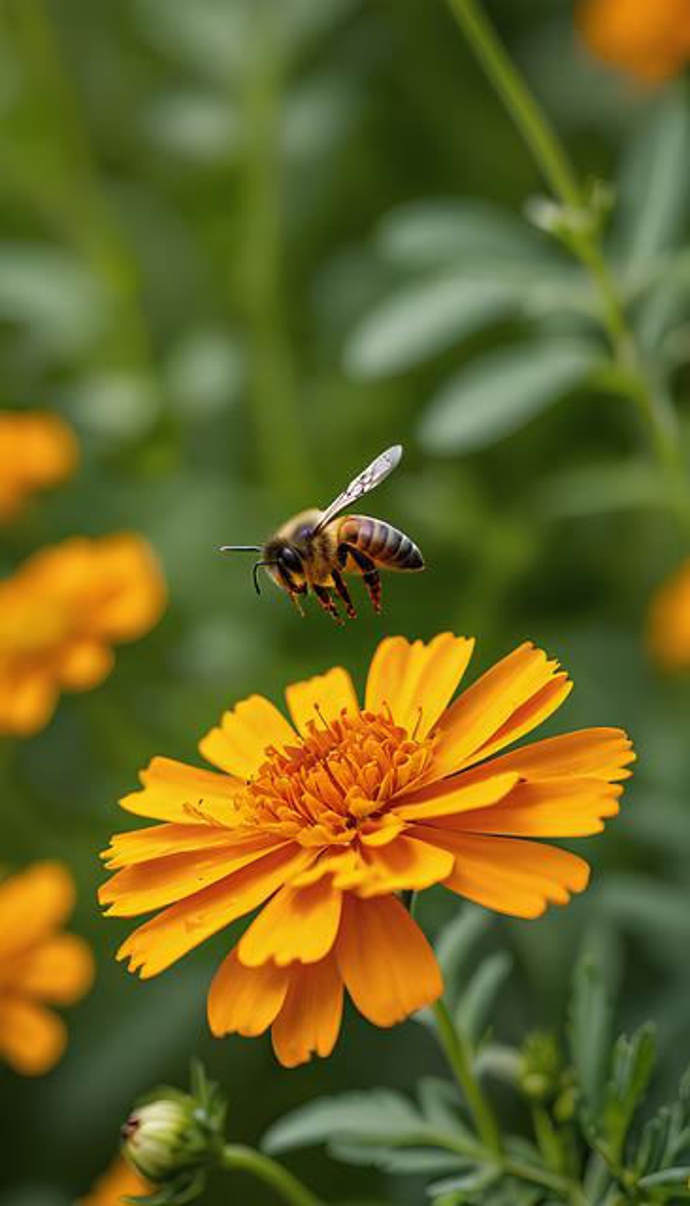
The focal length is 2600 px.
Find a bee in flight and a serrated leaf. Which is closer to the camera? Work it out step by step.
Bee in flight: at (336, 547), depth ≈ 23.9 cm
Serrated leaf: at (504, 392), depth ≈ 31.0 cm
Compare the depths: 23.9 < 31.0
Closer: bee in flight
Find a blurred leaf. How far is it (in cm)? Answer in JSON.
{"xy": [459, 236], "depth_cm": 33.1}
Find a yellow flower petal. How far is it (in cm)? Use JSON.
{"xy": [210, 911], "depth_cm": 19.8}
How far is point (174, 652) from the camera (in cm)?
39.2
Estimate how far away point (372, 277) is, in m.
0.439
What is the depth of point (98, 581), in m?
0.350
